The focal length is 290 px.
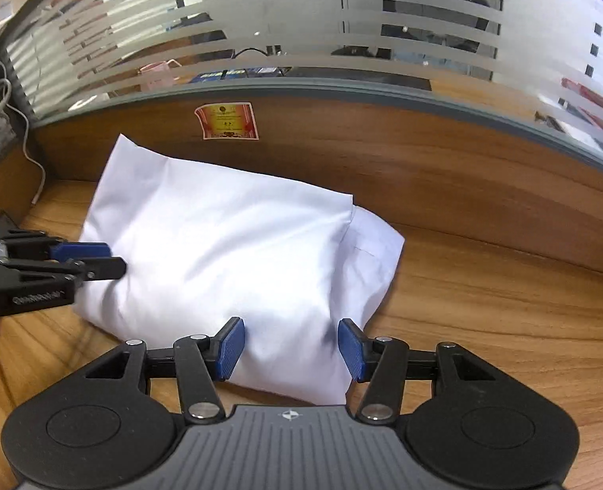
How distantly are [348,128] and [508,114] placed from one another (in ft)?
0.391

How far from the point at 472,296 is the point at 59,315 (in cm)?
38.7

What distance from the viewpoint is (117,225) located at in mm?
226

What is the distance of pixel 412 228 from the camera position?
0.821ft

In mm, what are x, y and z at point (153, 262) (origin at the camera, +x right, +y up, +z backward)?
(-106, -12, -193)

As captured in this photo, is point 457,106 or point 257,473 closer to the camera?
point 257,473

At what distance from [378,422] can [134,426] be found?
0.163ft

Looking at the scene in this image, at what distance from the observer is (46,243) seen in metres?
0.164

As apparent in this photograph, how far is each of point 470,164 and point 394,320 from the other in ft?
0.420

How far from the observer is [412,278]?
0.220m

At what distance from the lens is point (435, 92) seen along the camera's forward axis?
0.167 m

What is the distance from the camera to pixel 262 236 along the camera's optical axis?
0.162 meters

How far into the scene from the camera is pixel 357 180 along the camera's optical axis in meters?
0.237

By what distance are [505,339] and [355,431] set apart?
0.649ft

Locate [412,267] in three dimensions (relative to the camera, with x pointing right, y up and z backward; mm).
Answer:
(89, -18, -227)

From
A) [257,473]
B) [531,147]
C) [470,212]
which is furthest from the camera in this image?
[470,212]

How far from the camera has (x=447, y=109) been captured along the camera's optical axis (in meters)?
0.162

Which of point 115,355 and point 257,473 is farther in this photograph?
point 115,355

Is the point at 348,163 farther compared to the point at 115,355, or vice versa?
the point at 348,163

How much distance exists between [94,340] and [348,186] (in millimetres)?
260

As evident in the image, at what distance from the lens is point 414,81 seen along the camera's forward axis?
0.167 m

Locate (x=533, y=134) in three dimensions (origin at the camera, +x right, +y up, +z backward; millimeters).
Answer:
(159, 77, -145)

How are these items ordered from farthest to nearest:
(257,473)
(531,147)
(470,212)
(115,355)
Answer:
(470,212) > (531,147) > (115,355) > (257,473)
